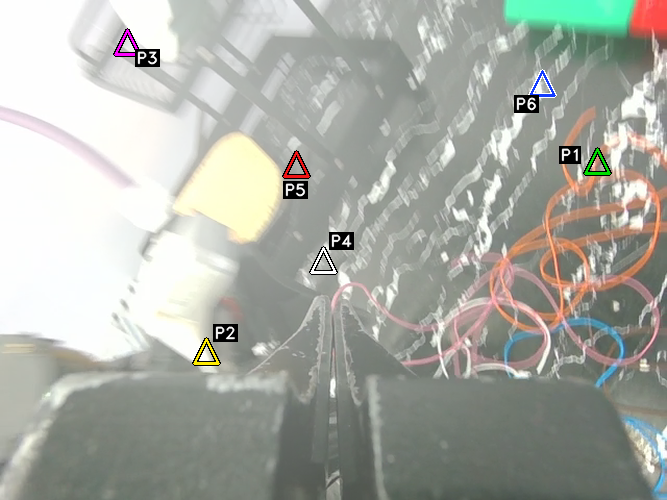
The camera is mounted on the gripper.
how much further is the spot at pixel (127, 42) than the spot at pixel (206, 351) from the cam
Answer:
0.321 m
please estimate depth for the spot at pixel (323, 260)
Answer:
0.511 m
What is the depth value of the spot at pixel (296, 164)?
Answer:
0.586 m
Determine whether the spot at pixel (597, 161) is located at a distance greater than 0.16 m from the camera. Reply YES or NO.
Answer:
YES
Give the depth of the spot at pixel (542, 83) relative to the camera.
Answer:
0.421 m
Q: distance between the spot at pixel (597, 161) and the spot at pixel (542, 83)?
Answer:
0.109 m
